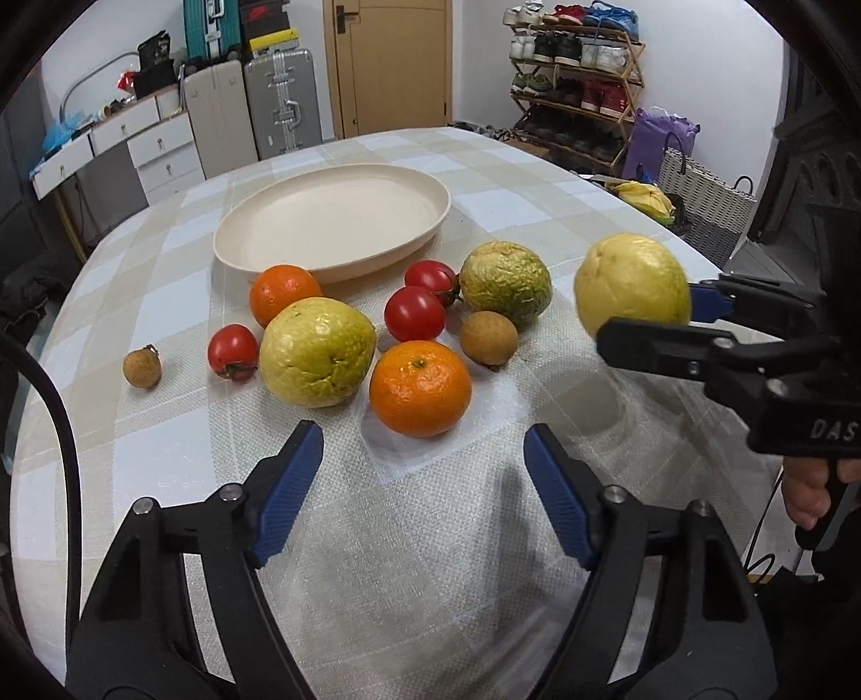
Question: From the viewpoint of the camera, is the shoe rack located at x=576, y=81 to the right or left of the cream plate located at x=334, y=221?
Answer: right

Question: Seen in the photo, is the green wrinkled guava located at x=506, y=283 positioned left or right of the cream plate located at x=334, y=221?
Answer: right

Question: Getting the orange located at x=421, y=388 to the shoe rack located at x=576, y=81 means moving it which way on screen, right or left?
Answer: right

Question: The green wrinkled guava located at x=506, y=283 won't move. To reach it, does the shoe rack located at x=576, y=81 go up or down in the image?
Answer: down

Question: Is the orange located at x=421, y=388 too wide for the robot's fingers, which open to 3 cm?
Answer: yes

